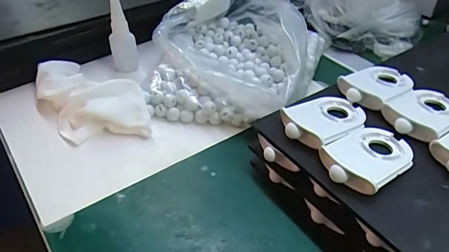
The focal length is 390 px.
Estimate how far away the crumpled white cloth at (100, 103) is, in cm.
46.9
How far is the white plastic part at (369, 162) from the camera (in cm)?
34.5
